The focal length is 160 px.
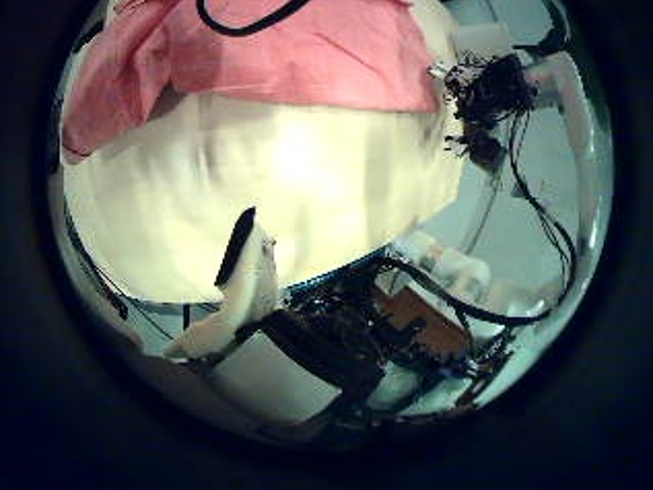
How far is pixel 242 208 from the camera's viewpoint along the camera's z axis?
18.9 centimetres

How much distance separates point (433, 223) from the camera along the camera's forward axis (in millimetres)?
1178

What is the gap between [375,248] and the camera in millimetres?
406

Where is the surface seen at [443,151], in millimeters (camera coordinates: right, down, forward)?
(353, -229, 328)

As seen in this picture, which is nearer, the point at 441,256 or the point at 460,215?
the point at 441,256

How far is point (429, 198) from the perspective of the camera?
41.8 centimetres

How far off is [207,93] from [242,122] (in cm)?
5.3

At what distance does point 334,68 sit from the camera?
10.2 centimetres

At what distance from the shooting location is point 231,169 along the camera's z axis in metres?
0.15

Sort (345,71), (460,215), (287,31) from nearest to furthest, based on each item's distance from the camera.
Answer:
(287,31), (345,71), (460,215)

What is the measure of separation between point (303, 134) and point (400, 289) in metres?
1.75

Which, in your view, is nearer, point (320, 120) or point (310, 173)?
point (320, 120)

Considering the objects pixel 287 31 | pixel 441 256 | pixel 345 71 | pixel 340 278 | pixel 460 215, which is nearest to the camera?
pixel 287 31

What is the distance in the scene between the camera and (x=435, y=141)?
11.13 inches

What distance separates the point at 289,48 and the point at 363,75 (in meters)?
0.12

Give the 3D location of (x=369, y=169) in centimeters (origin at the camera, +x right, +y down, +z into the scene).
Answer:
(7.6, -12.2, 23.9)

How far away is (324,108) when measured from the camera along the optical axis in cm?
14.1

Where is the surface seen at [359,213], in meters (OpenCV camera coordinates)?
(0.062, -0.057, 0.294)

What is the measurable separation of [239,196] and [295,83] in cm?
15.4

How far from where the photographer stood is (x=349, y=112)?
156 millimetres

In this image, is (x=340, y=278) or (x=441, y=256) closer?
(x=441, y=256)

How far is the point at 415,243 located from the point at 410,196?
163mm

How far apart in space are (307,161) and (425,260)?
42.7 centimetres
